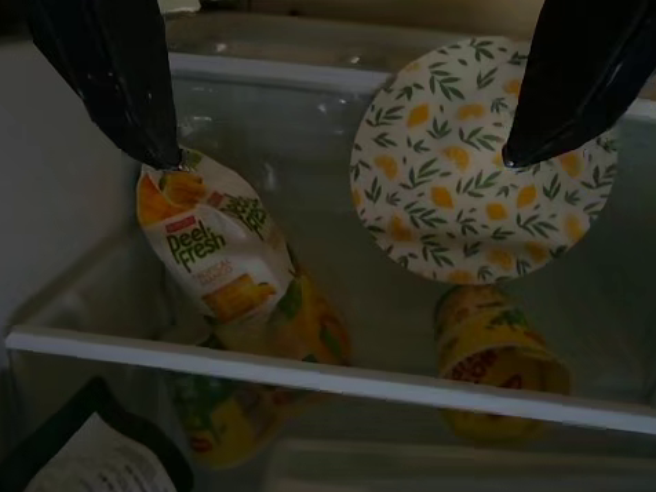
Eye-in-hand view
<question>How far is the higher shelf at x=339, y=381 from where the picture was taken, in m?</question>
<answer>Roughly 0.172 metres</answer>
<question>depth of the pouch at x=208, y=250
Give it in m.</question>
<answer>Roughly 0.248 metres</answer>
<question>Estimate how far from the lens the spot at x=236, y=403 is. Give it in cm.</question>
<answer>Roughly 29.2 centimetres</answer>
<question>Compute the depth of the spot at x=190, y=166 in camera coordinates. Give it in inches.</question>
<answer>Roughly 10.4 inches</answer>
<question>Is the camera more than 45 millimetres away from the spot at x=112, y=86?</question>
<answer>Yes</answer>
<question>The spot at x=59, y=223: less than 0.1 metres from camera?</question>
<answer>No</answer>
